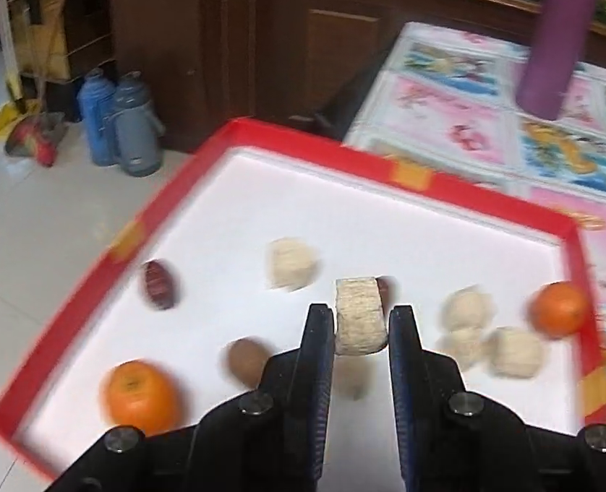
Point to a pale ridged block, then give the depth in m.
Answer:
(357, 329), 0.129 m

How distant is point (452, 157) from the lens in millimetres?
358

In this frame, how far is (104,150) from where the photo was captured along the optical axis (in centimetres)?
151.9

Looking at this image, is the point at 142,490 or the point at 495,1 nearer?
the point at 142,490

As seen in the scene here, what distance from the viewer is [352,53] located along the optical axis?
1.305m

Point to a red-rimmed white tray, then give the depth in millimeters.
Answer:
[422, 176], 284 millimeters

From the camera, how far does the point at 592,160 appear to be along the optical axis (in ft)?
1.230

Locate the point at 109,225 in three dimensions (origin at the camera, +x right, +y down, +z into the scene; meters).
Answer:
(-0.630, -0.053, 1.354)

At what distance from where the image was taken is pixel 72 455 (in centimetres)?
15.9

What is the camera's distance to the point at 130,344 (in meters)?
0.201

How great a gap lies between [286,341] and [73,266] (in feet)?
4.024

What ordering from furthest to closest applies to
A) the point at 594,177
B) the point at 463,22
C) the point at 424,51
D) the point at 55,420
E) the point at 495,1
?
the point at 463,22 → the point at 495,1 → the point at 424,51 → the point at 594,177 → the point at 55,420

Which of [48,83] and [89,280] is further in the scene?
[48,83]

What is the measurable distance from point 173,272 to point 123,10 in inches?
57.41

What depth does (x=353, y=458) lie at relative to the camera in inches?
6.79

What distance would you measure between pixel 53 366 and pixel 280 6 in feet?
4.499

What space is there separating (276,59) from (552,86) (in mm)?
1169

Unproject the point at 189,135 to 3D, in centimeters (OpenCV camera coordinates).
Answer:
(-42.0, -39.4, 156.1)

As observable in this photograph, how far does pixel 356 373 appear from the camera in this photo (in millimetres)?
200
